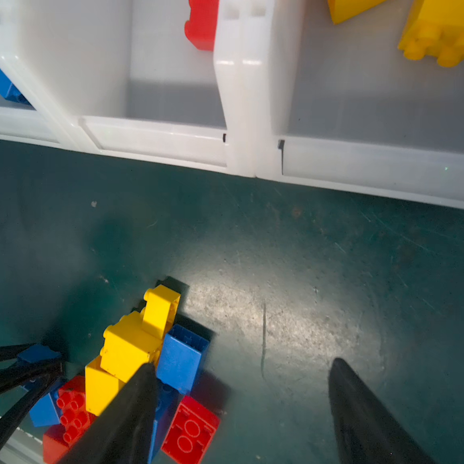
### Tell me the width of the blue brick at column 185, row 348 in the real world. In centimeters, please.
3.3 centimeters

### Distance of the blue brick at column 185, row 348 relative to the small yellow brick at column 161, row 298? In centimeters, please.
3.9 centimeters

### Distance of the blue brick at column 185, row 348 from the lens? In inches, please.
7.9 inches

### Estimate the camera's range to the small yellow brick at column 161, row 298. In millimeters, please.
201 millimeters

